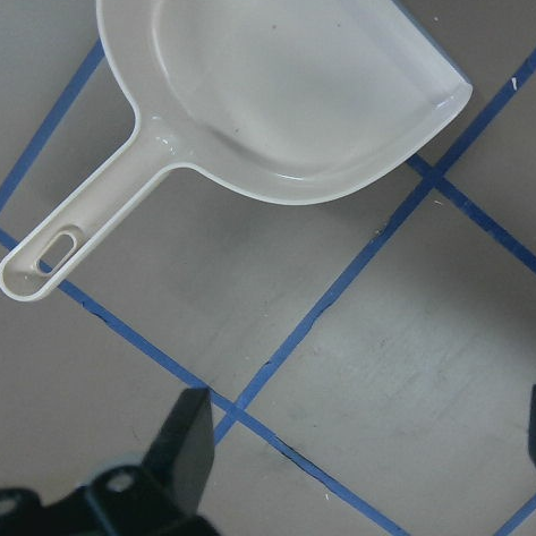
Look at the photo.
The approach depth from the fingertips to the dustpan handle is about 0.171 m.
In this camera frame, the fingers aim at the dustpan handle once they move up.
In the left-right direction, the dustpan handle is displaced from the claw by 0.146 m left.
